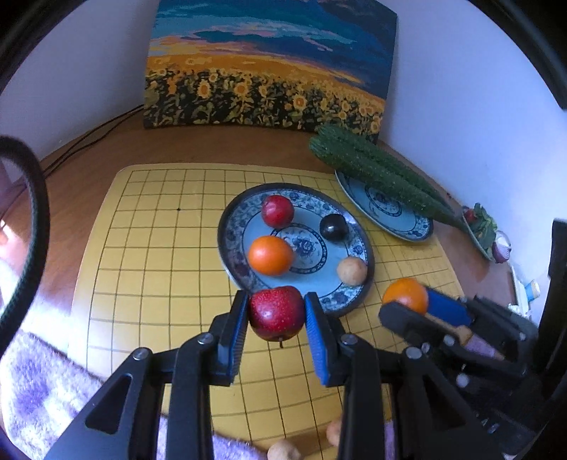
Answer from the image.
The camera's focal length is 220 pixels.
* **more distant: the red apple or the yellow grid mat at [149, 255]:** the yellow grid mat
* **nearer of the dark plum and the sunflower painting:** the dark plum
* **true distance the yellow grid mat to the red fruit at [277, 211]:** 117 millimeters
